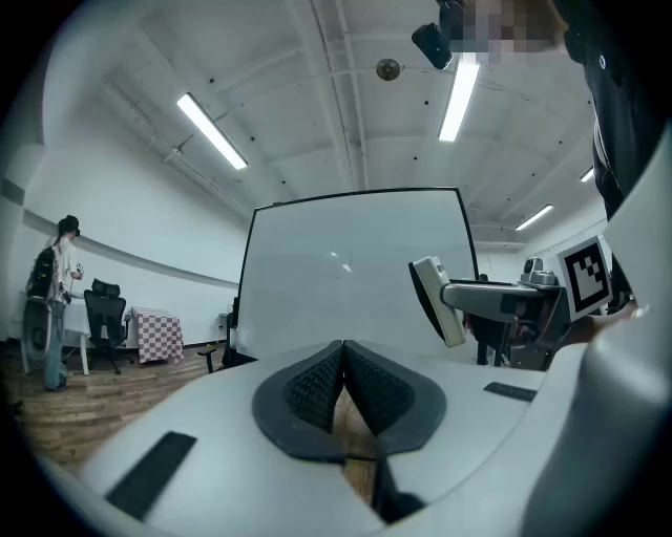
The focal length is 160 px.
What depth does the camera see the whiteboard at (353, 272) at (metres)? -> 0.712 metres
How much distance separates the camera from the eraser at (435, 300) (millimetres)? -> 161 millimetres
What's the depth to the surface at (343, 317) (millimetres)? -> 669 millimetres
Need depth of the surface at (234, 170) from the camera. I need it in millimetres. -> 2485 millimetres
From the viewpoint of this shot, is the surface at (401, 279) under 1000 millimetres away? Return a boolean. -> true
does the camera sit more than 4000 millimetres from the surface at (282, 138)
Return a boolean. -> false
